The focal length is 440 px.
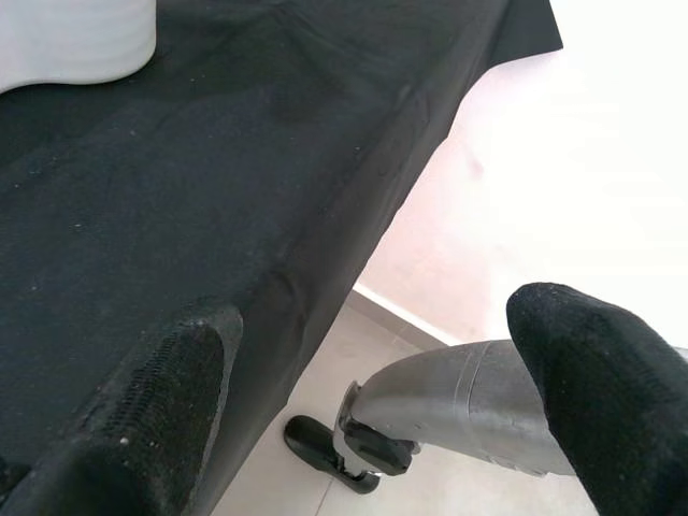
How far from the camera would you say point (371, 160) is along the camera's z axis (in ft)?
0.678

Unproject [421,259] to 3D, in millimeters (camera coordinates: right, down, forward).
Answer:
(150, 5, 886)

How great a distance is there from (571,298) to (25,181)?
17.3 centimetres

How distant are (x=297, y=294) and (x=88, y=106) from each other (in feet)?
0.366

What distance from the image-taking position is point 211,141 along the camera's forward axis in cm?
18.5

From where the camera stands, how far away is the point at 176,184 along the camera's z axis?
169 millimetres

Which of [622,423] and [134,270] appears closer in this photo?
[622,423]

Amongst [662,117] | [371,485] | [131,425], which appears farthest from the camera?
[371,485]

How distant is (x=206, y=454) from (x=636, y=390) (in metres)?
0.073

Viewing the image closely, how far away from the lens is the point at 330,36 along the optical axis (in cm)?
24.7

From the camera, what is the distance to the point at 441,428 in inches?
15.65

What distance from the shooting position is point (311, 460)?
2.611 feet

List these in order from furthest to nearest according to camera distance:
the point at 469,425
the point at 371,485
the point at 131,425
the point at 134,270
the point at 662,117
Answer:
the point at 371,485 → the point at 662,117 → the point at 469,425 → the point at 134,270 → the point at 131,425

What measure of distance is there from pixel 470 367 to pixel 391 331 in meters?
0.695

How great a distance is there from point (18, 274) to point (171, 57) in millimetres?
120

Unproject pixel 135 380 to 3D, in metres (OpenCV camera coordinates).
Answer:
(-0.032, 0.019, 0.068)

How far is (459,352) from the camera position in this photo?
1.299 ft

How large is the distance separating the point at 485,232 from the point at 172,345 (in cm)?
73.6

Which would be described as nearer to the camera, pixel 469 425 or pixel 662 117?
pixel 469 425

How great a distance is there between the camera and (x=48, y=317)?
0.133m

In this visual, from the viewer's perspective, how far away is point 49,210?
0.151 metres

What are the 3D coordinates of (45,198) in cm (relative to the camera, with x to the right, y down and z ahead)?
(-10.3, -2.0, 15.2)

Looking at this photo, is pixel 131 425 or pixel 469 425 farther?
pixel 469 425
